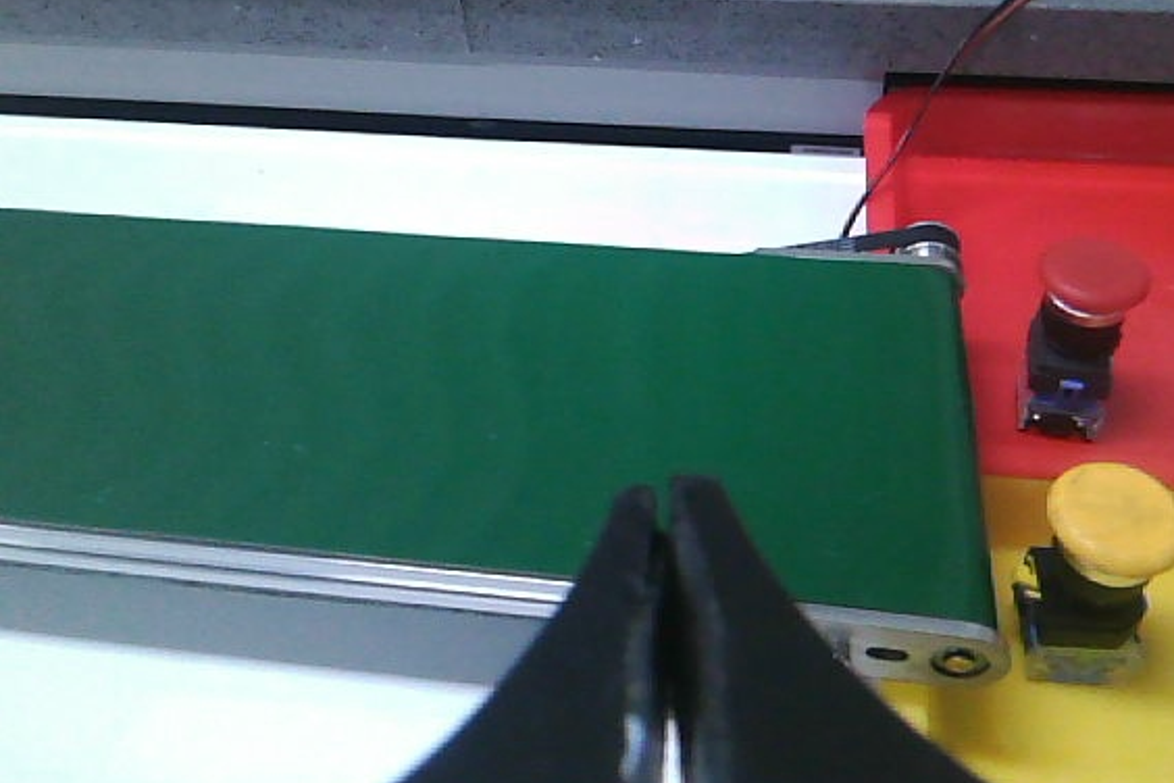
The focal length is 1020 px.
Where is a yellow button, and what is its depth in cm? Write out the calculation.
Pixel: (1114, 517)
Edges: (1089, 465), (1146, 580)
Apparent size = √((1146 - 1089)² + (580 - 465)²) = 128 px
True size ≈ 3.6 cm
Distance from the camera = focal length · true size / apparent size = 1020 · 3.6 / 128 = 28.7 cm
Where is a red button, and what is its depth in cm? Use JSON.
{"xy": [1095, 278], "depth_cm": 37.2}
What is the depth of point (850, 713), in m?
0.071
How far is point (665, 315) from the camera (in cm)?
37.7
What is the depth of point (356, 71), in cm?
58.1
